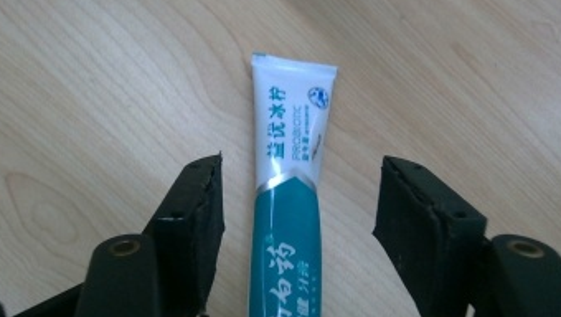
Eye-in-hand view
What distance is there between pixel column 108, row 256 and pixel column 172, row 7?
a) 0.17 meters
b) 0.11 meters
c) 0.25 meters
a) 0.17 meters
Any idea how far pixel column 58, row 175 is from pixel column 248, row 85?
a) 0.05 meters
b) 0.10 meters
b) 0.10 meters
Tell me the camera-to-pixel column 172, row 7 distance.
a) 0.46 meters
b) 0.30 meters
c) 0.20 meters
c) 0.20 meters
